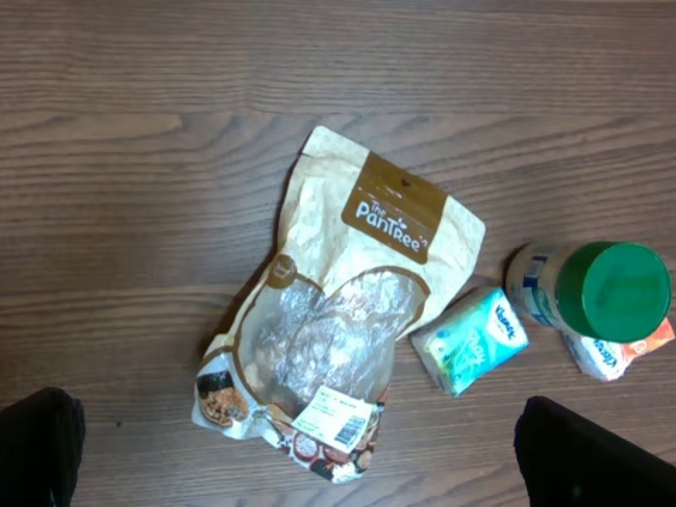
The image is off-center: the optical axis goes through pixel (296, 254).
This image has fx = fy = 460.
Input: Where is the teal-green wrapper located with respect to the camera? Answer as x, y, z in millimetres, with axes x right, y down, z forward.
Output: (129, 60, 331)
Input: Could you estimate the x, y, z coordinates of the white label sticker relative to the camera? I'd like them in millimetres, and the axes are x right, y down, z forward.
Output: (24, 111, 306)
